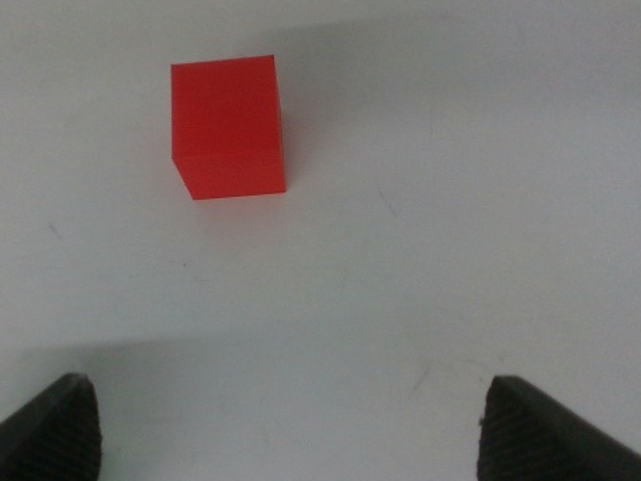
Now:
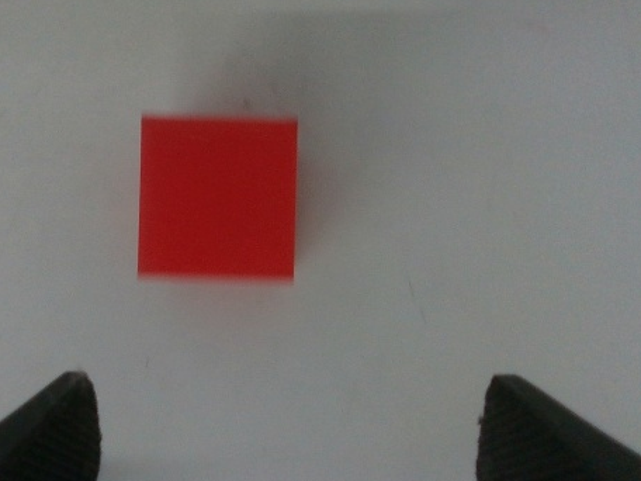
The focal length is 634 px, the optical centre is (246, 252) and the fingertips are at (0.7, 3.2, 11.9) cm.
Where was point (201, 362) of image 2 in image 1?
[224, 259]
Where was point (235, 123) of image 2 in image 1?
[232, 61]
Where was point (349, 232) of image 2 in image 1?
[327, 158]
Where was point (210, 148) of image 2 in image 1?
[216, 78]
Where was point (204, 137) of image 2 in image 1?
[212, 72]
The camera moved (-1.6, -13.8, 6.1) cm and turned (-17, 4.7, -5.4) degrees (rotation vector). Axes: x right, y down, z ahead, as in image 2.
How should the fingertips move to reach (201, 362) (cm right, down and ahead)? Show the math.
In image 1: (224, 259)
Lens distortion: small
Corrected for the turn = (224, 259) rotated by (17, -4.7, 5.4) degrees = (178, 61)
Shift in y = 61 − 362 = -301 px
Pixels from centre = 61 − 252 = -191 px
Depth = (focal length × move down − pixels from centre × move ahead) / shift = (634 × (-13.8) − (-191) × 6.1) / (-301) = (-8749.2 − (-1165.1)) / (-301) = -7584.1 / (-301) = 25.2 cm
Right of the camera = (x − centre x) × depth / focal length = (201 − 246) × 25.2 / 634 = -1.8 cm
Down from the camera = (y − centre y) × depth / focal length = (362 − 252) × 25.2 / 634 = 4.4 cm
From the fingertips = (right, down, depth) − fingertips = (-1.8, 4.4, 25.2) − (0.7, 3.2, 11.9) = (-2.5, 1.2, 13.3) cm
Between the fingers? no
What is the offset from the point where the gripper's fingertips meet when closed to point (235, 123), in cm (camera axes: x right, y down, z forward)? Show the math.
In image 1: (232, 61)
Lens distortion: small
Corrected for the turn = (232, 61) rotated by (17, -4.7, 5.4) degrees = (204, -176)
Shift in y = -176 − 123 = -299 px
Pixels from centre = -176 − 252 = -428 px
Depth = (focal length × move down − pixels from centre × move ahead) / shift = (634 × (-13.8) − (-428) × 6.1) / (-299) = (-8749.2 − (-2610.8)) / (-299) = -6138.4 / (-299) = 20.5 cm
Right of the camera = (x − centre x) × depth / focal length = (235 − 246) × 20.5 / 634 = -0.4 cm
Down from the camera = (y − centre y) × depth / focal length = (123 − 252) × 20.5 / 634 = -4.2 cm
From the fingertips = (right, down, depth) − fingertips = (-0.4, -4.2, 20.5) − (0.7, 3.2, 11.9) = (-1.1, -7.4, 8.6) cm
Between the fingers? no
